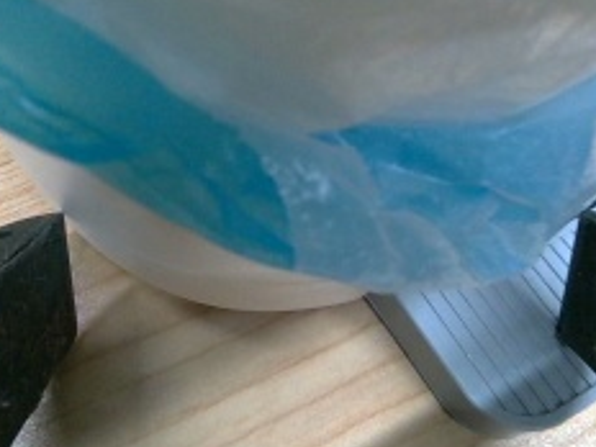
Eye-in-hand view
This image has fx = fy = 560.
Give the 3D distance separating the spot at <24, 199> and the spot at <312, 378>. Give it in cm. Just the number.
6.8
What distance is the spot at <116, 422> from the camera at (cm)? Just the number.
9.4
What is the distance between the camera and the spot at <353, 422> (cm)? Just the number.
9.9
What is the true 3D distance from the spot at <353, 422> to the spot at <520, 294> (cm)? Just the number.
3.6
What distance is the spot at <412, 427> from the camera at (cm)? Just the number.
10.0
